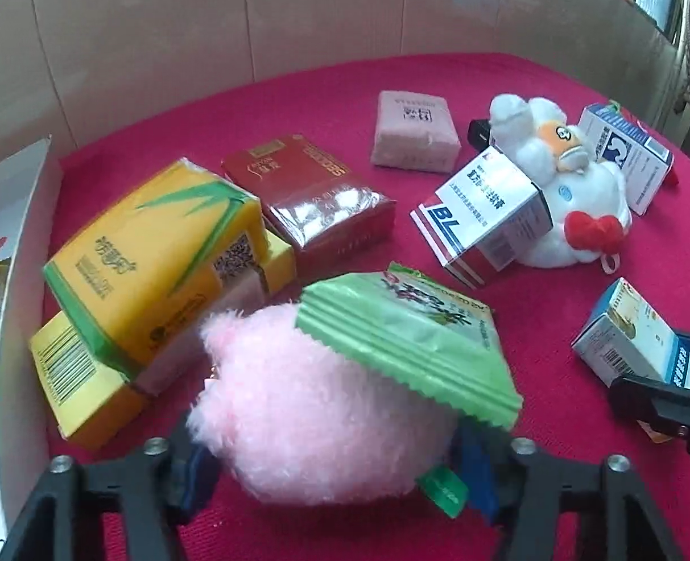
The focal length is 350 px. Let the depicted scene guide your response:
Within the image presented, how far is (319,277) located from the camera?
15.6cm

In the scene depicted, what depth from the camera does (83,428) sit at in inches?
3.53

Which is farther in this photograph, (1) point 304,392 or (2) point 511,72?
(2) point 511,72

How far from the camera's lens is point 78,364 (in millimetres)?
100

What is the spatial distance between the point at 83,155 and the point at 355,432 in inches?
13.04

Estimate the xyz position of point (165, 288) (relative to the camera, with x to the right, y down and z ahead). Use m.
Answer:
(-0.053, 0.002, 0.095)

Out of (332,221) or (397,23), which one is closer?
(332,221)

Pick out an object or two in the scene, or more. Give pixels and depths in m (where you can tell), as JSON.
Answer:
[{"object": "pink pack", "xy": [414, 132], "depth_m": 0.191}, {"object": "pink plush toy", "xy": [310, 411], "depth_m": 0.080}, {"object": "white open box", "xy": [20, 252]}, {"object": "green snack packet", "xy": [413, 343], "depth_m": 0.071}, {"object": "red carton", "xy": [321, 200], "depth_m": 0.155}]

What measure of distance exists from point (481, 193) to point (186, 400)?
139mm

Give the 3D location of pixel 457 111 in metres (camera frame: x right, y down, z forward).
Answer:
(0.100, -0.150, 0.275)

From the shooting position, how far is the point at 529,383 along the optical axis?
0.12 m

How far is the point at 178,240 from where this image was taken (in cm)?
10.1

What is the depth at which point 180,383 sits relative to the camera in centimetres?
12.2

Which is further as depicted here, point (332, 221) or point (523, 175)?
point (332, 221)

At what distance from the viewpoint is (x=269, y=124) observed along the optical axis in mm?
252

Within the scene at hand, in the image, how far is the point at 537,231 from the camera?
13.4cm

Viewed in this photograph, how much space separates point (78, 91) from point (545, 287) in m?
0.39

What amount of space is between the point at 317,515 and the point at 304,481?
34 millimetres
